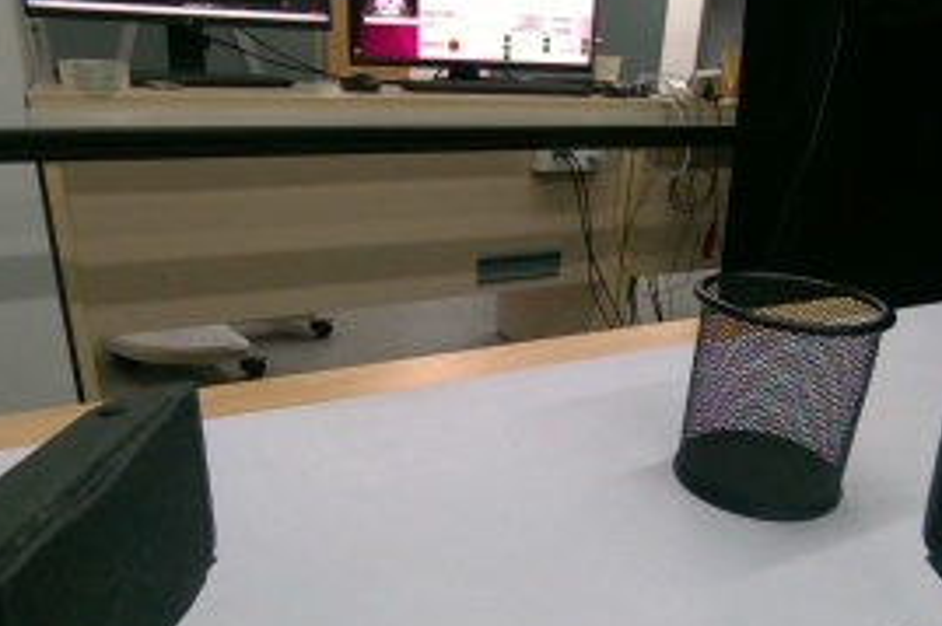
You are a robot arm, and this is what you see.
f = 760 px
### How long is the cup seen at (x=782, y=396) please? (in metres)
approx. 0.127 m

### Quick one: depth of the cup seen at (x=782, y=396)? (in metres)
approx. 0.339 m

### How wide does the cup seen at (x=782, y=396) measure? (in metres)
approx. 0.079 m

